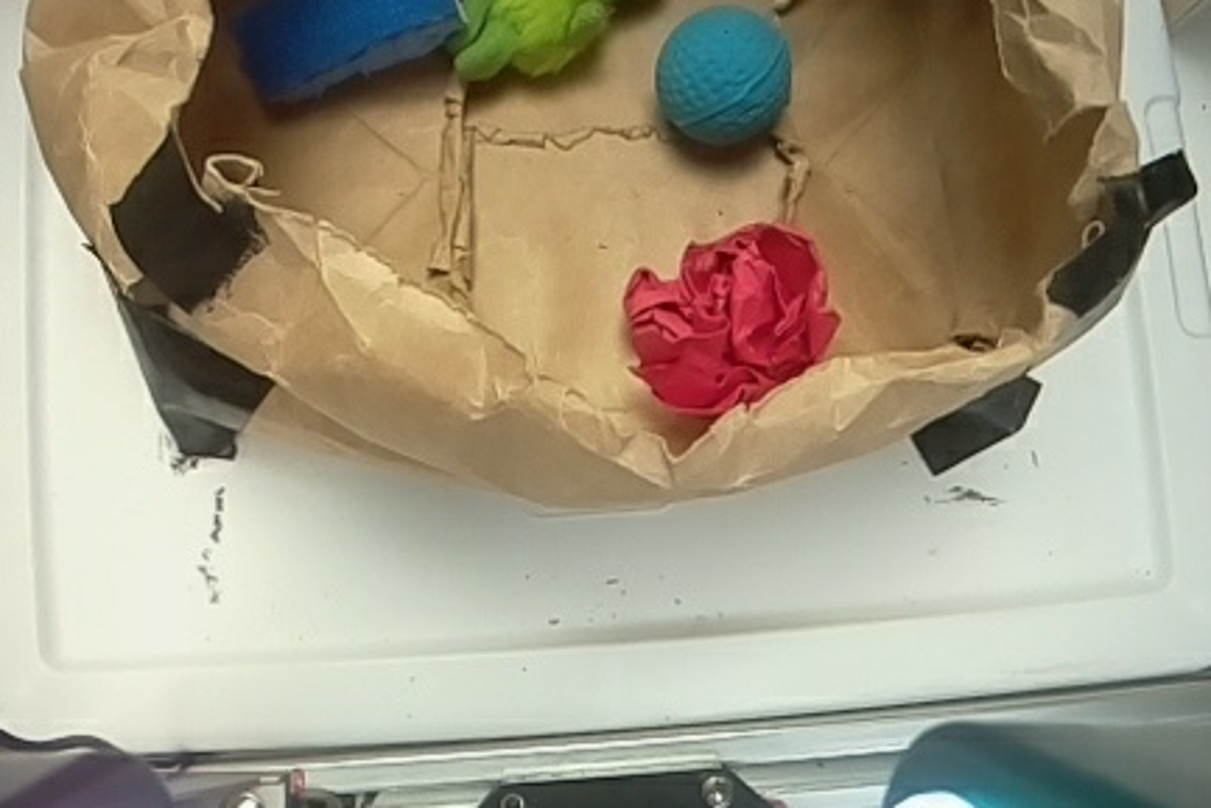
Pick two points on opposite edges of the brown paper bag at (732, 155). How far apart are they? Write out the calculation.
True span ≈ 23.5 cm
Edges: (46, 155), (1134, 155)
Span in the image = 1134 - 46 = 1088 px
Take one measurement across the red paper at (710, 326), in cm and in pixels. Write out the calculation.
True span ≈ 5.5 cm
Edges: (639, 354), (827, 283)
Span in the image = sqrt((827 - 639)^2 + (354 - 283)^2) = 201 px
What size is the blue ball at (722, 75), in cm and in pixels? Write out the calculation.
True span ≈ 3.9 cm
Edges: (722, 6), (722, 143)
Span in the image = 143 - 6 = 137 px
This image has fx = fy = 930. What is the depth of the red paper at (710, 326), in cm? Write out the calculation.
Depth = focal length * true span / span in the image = 930 * 5.5 / 201 = 25.4 cm
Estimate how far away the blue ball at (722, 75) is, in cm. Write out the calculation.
Depth = focal length * true span / span in the image = 930 * 3.9 / 137 = 26.5 cm
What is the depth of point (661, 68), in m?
0.276
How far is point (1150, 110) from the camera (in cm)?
29.1
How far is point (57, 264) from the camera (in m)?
0.300
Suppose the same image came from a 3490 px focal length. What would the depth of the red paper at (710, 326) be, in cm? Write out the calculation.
Depth = focal length * true span / span in the image = 3490 * 5.5 / 201 = 95.5 cm
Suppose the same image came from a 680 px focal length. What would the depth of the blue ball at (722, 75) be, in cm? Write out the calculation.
Depth = focal length * true span / span in the image = 680 * 3.9 / 137 = 19.4 cm
